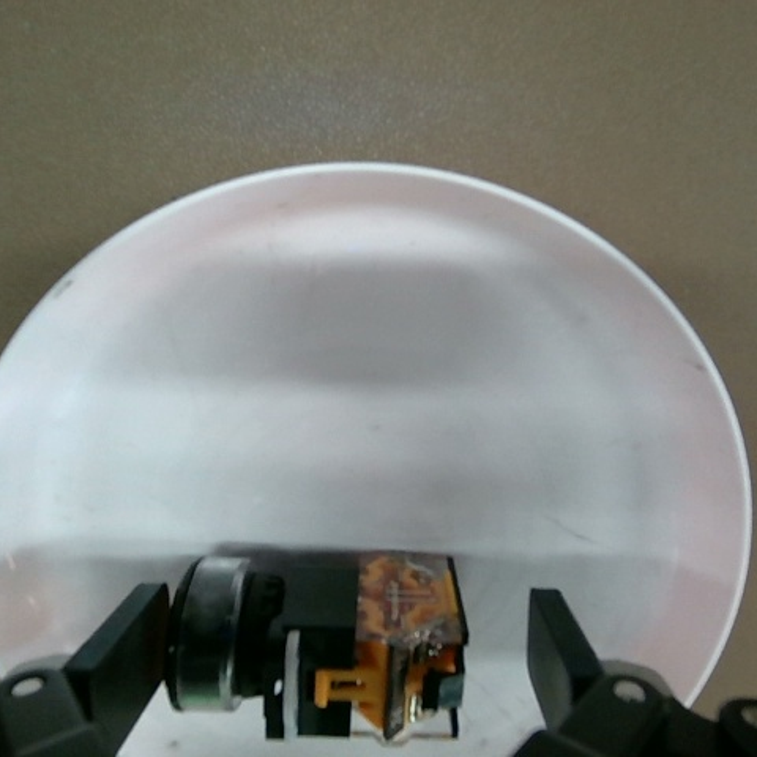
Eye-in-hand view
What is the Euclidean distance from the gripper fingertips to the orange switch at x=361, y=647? ~3.2 centimetres
